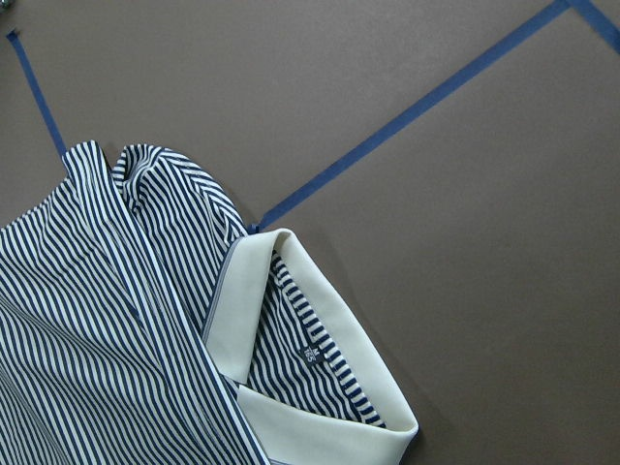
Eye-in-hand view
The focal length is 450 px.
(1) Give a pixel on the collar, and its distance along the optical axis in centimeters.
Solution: 331,325, 31 centimeters
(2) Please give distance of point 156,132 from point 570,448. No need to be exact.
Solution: 38 centimeters.
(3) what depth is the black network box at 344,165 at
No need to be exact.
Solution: Can't see any black network box.
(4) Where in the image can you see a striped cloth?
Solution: 97,320
